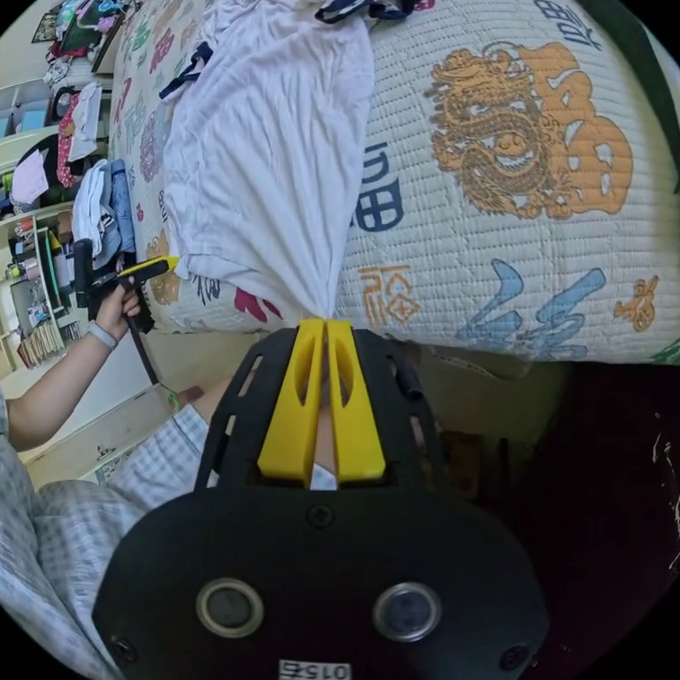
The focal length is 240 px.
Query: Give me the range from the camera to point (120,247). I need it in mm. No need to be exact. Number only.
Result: 381
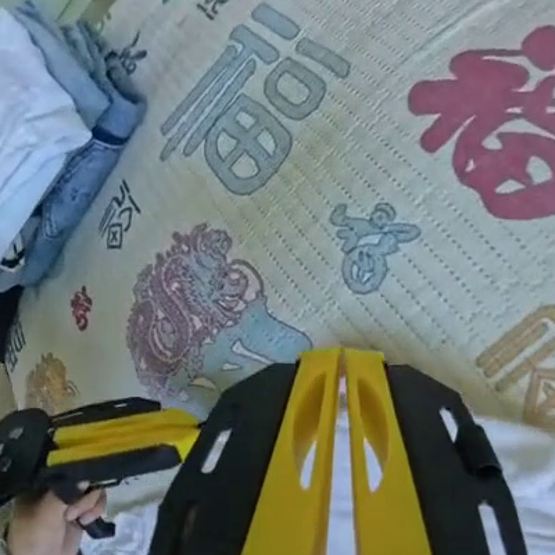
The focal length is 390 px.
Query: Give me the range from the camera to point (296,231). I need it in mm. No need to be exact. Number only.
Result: 221
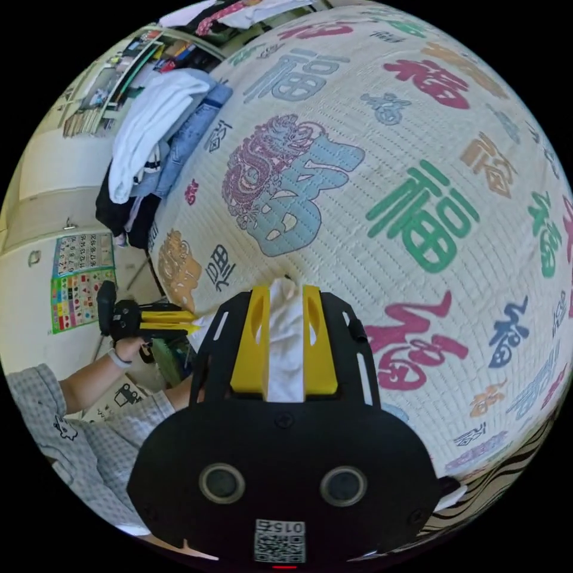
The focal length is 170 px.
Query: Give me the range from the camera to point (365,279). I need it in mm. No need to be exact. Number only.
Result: 128
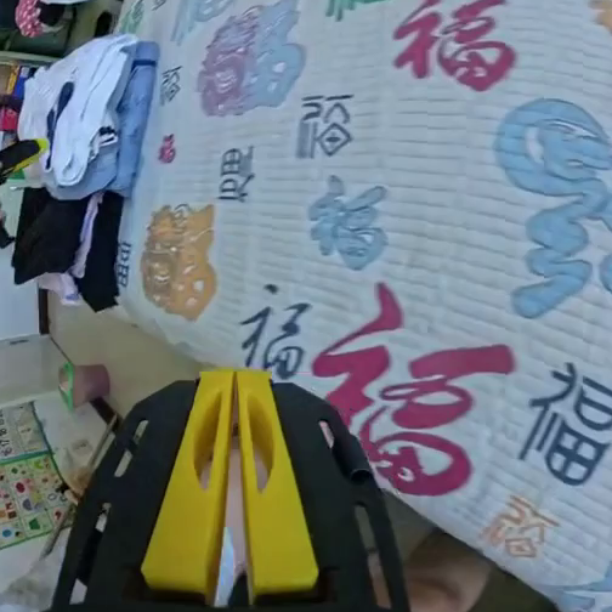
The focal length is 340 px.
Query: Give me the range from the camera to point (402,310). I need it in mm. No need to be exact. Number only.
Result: 246
